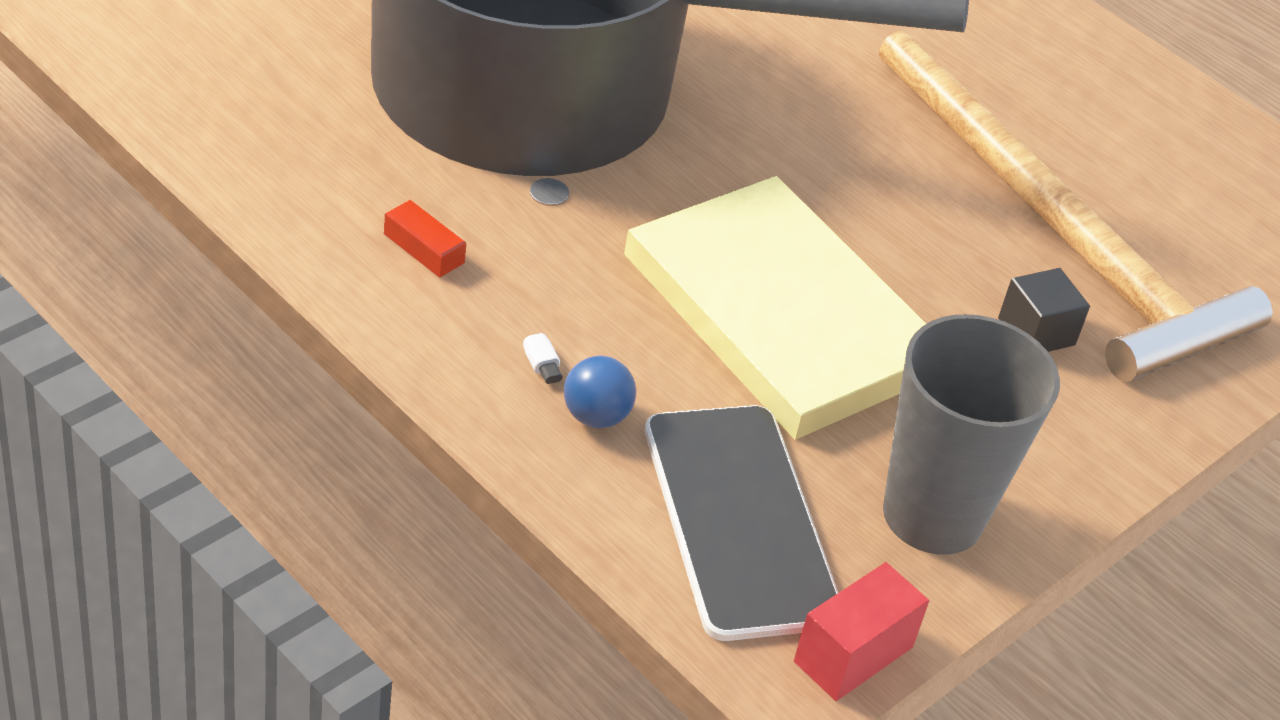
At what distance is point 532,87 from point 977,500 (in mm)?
372

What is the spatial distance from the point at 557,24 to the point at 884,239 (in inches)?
10.87

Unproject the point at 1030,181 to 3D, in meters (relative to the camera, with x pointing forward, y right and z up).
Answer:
(1.354, 0.246, 0.112)

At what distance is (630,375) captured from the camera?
46.14 inches

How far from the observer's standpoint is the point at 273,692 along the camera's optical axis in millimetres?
677

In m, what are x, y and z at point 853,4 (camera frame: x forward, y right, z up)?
(1.279, 0.127, 0.212)

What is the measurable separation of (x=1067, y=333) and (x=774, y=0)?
0.869 ft

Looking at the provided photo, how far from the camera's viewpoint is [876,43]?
57.97 inches

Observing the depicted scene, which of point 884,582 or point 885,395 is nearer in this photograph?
point 884,582

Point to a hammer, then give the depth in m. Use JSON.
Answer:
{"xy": [1083, 230], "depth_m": 1.325}

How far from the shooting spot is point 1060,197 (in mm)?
1340

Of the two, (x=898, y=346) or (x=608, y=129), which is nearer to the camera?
(x=898, y=346)

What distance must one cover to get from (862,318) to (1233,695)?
3.795 feet

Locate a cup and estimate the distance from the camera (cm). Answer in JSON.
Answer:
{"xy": [952, 449], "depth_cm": 108.3}

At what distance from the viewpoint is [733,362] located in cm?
122.4

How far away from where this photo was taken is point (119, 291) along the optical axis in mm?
2435

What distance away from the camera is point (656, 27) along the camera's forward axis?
128.8cm

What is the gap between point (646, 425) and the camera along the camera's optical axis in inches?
46.55

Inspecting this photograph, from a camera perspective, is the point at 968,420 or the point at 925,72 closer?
the point at 968,420
